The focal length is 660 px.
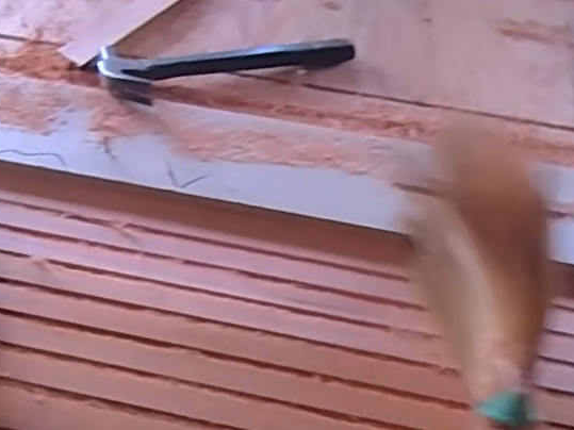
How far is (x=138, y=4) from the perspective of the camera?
2.978ft

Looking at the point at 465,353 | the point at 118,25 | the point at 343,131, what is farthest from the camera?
the point at 118,25

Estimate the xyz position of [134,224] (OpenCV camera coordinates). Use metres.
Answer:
(-0.161, 0.010, 0.694)

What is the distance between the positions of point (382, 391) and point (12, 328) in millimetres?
350

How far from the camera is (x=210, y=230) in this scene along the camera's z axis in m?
0.70

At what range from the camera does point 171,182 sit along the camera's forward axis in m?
0.71

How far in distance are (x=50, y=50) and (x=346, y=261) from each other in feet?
1.59

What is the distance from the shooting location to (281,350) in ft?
2.03

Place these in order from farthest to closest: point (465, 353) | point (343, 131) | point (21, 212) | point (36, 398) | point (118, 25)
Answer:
point (118, 25)
point (343, 131)
point (21, 212)
point (465, 353)
point (36, 398)

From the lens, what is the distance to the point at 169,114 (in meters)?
0.78

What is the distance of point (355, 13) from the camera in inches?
38.20

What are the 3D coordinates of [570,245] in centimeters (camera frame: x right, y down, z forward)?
(29.3, 3.1, 69.4)

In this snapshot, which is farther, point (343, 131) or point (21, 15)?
point (21, 15)

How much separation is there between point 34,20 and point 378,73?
0.47 meters

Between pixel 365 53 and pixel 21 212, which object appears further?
pixel 365 53

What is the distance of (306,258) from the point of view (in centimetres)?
68.7

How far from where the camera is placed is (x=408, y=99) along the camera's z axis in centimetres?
85.7

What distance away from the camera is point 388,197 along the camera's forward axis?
72.1 cm

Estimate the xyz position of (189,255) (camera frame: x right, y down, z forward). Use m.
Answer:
(-0.101, 0.042, 0.678)

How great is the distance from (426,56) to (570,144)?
0.745ft

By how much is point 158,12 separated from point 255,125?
0.26 meters

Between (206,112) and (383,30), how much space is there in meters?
0.33

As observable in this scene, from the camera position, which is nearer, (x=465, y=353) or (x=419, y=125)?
(x=465, y=353)
